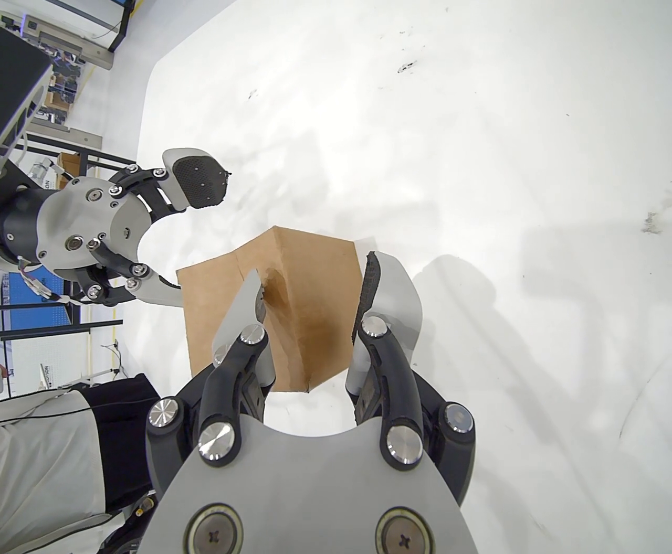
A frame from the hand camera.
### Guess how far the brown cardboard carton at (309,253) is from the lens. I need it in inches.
5.3

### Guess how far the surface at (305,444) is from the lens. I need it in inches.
2.2

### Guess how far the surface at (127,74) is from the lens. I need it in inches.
95.8

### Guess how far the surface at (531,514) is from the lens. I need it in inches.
4.4

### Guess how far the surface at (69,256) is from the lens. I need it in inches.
6.1

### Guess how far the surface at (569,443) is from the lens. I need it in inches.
4.2

